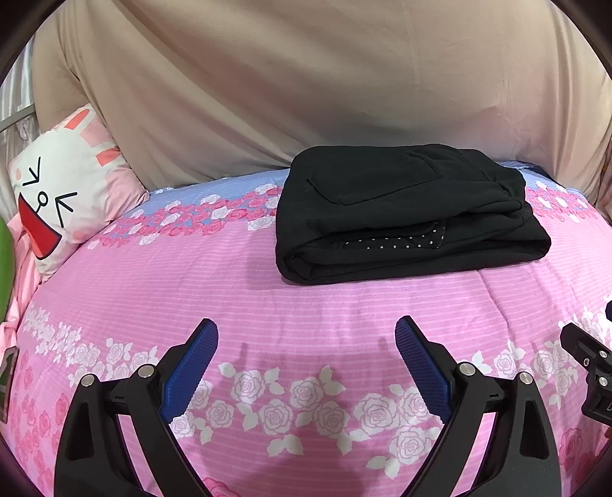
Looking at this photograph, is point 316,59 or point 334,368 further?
point 316,59

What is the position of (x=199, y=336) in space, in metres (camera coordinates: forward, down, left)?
(0.094, 0.035, 0.048)

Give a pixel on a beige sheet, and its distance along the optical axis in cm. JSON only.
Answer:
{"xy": [306, 84], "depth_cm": 30.5}

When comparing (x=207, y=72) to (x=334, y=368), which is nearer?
(x=334, y=368)

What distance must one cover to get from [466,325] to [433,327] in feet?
0.090

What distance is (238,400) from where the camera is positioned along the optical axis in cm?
14.4

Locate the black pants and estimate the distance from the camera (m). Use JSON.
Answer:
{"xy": [402, 214], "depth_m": 0.156}

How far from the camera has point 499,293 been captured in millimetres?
150

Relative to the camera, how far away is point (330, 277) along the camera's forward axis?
0.201 m

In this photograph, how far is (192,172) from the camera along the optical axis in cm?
48.7

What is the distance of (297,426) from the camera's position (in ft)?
0.391

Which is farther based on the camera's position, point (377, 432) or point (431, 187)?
point (431, 187)

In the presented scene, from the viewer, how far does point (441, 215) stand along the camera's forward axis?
6.12 inches

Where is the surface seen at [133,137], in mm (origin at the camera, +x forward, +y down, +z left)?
(396, -288, 412)

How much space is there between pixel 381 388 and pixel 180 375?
0.380ft

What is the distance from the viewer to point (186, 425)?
0.413ft

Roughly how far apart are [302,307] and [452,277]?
134 millimetres

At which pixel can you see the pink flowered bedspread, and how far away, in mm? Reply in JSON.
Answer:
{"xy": [267, 305], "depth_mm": 211}

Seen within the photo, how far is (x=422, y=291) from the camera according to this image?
0.563ft

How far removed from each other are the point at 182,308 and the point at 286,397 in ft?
0.475
